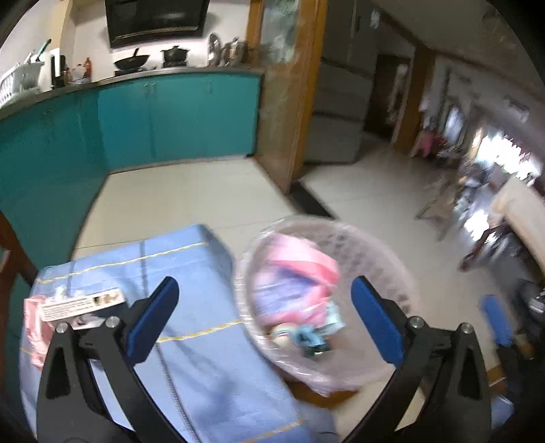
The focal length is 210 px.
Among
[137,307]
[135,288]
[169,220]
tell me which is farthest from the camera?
[169,220]

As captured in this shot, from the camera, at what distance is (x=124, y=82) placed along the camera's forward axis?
104.6 centimetres

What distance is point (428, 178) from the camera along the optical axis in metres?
2.245

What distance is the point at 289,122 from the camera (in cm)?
128.9

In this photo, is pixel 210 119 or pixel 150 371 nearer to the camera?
pixel 150 371

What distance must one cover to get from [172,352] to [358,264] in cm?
34.2

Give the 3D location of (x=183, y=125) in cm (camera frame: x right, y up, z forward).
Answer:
(-63.5, 74.4, 144.5)

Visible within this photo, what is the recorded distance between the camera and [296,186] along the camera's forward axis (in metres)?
1.487

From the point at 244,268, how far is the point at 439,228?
1.883 meters

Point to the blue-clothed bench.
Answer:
[191, 273]

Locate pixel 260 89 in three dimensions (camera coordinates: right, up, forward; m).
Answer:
(-0.026, 1.057, 1.463)

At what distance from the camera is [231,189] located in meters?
1.396

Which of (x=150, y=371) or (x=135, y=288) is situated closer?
(x=150, y=371)

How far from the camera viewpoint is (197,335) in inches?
9.80

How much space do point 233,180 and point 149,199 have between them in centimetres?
61.3

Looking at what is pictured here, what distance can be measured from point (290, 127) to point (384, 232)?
0.930m

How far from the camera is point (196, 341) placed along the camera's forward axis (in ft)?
0.794

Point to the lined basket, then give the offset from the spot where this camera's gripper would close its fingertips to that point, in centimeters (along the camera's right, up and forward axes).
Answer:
[385,252], offset (21.0, -2.2, 18.7)

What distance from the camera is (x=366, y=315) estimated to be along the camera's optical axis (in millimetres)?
88
